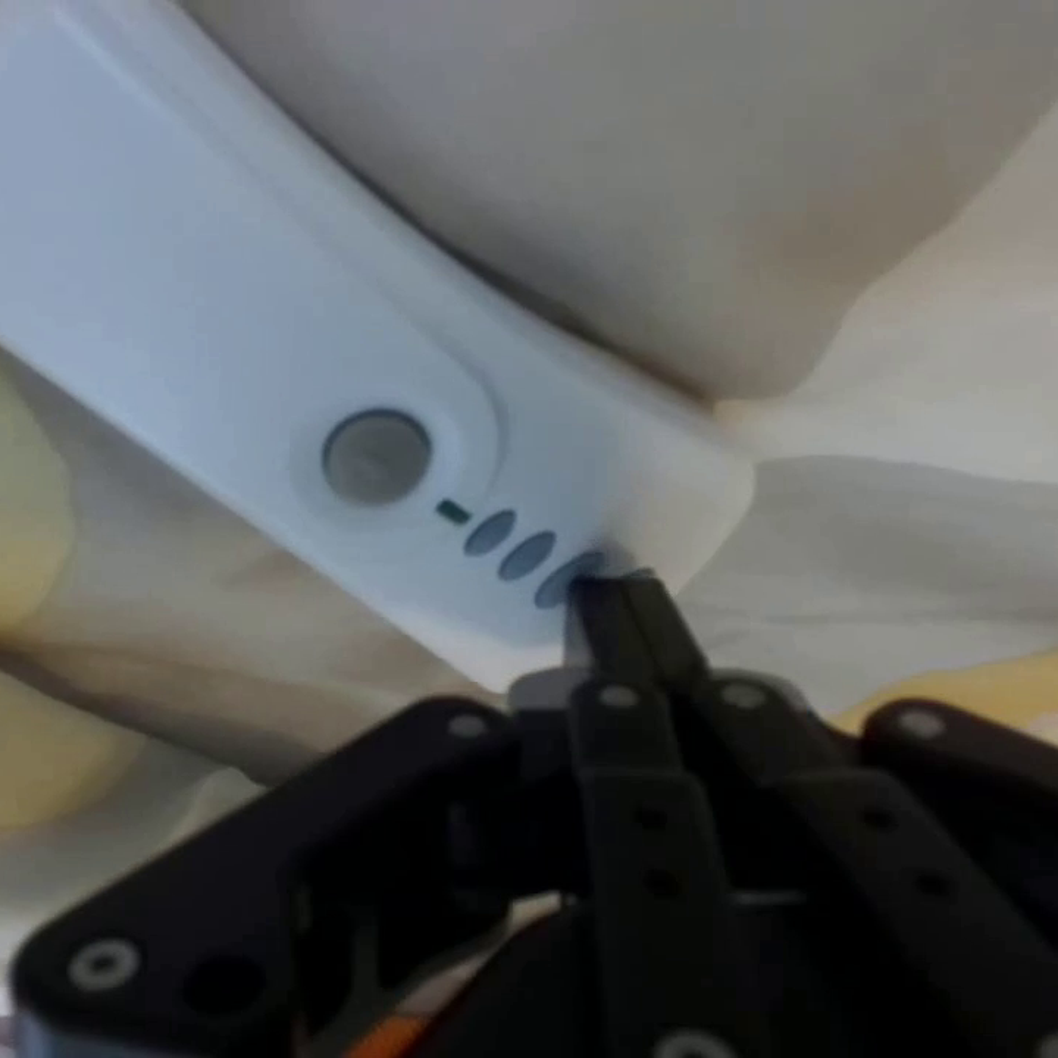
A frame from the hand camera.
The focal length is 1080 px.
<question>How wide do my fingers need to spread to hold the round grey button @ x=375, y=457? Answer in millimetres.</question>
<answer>approximately 15 millimetres</answer>
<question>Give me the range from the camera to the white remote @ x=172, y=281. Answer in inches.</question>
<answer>approximately 5.2 inches</answer>
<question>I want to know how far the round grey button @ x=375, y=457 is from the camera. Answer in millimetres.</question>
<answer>approximately 148 millimetres</answer>
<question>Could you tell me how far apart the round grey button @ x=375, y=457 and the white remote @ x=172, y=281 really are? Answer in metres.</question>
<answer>approximately 0.035 metres</answer>
